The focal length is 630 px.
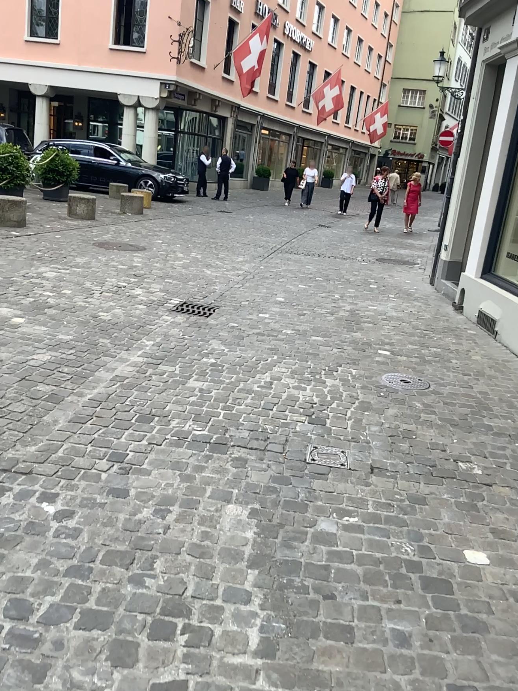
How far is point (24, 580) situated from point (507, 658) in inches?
58.1

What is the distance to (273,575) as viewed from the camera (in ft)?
7.06

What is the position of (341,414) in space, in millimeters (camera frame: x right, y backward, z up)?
(481, -3666, -403)

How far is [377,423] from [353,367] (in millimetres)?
1053

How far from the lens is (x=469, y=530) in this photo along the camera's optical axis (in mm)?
2544

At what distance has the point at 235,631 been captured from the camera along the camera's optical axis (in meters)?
1.87

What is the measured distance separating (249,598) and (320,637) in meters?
0.26

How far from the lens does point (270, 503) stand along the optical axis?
2.61 m

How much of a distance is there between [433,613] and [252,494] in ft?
2.92

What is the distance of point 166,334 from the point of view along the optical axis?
494 cm

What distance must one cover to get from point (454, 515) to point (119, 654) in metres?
1.51

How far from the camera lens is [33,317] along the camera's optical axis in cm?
490

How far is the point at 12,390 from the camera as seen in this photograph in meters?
3.45

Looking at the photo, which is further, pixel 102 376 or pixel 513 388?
pixel 513 388

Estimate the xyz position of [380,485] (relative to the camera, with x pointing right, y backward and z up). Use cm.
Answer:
(55, -285, -63)

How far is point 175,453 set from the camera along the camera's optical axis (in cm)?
297

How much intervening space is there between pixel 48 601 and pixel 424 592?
3.96 ft

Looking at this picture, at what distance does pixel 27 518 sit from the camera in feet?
7.61

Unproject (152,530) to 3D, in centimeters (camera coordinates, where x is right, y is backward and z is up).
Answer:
(-39, -232, -67)
